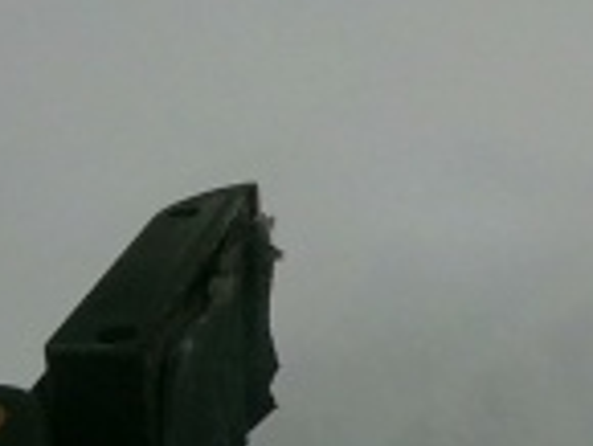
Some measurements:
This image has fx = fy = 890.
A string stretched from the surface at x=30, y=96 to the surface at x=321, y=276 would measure ninety-one millimetres.
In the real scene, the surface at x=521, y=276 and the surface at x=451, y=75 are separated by sixty-two millimetres, point to point.
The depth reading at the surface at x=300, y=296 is one hundred ninety-five millimetres.
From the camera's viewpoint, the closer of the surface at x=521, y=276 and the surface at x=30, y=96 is the surface at x=521, y=276.
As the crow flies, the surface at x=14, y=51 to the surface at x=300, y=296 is one hundred seven millimetres.
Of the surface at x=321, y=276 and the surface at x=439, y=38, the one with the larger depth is the surface at x=439, y=38.
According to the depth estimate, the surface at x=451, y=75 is two hundred twenty-eight millimetres from the camera.
